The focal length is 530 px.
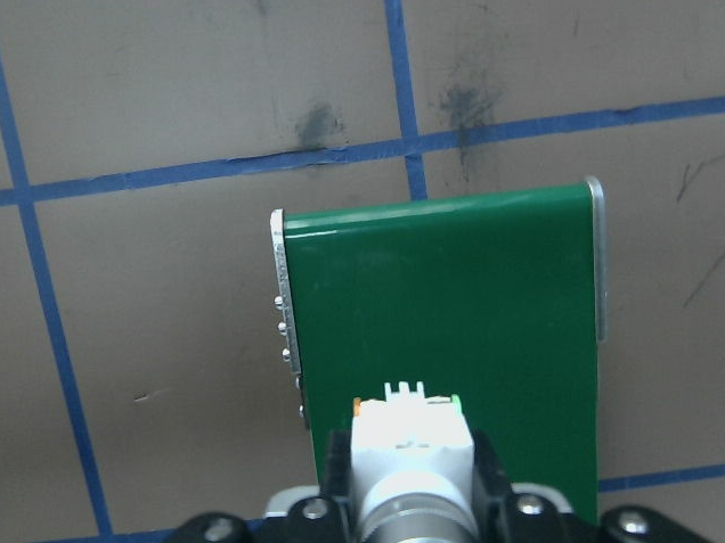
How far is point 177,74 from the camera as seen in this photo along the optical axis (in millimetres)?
309

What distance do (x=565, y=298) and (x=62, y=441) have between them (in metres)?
0.330

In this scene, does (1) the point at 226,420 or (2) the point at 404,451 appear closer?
(2) the point at 404,451

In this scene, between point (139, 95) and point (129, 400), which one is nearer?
point (139, 95)

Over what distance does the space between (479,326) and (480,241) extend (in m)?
0.043

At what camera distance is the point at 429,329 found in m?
0.266

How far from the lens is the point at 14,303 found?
33.4 centimetres

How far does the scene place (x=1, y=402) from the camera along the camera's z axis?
0.347 metres

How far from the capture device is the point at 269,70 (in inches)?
12.14

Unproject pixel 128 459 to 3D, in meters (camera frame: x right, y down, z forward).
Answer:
(-0.157, 0.126, 0.354)

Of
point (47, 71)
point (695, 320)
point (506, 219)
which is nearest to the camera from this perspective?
point (506, 219)

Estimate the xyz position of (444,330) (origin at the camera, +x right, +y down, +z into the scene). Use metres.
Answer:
(0.041, 0.030, 0.266)

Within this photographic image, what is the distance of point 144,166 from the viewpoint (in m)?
0.319

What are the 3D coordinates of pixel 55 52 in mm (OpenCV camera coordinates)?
(-179, -128, 306)

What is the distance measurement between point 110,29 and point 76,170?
85 mm

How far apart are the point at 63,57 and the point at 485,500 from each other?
1.071 feet

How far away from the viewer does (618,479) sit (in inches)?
14.10

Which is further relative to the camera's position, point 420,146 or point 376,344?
point 420,146

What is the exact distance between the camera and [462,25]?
0.996ft

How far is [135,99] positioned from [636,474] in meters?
0.404

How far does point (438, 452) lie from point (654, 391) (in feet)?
0.920

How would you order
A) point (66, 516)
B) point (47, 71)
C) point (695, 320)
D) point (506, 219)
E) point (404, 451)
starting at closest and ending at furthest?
point (404, 451)
point (506, 219)
point (47, 71)
point (695, 320)
point (66, 516)

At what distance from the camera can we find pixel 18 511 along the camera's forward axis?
36.1 cm
